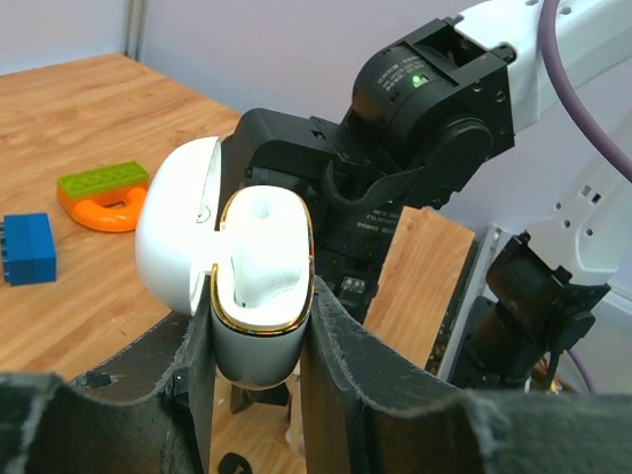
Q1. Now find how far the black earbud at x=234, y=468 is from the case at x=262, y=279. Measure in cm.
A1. 5.1 centimetres

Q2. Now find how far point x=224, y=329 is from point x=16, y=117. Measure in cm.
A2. 65.9 centimetres

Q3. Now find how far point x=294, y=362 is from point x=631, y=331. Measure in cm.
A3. 73.3 centimetres

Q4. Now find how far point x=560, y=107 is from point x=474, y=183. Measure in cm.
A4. 15.6 centimetres

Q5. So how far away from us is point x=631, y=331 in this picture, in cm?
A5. 68.4 centimetres

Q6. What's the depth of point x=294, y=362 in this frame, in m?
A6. 0.086 metres

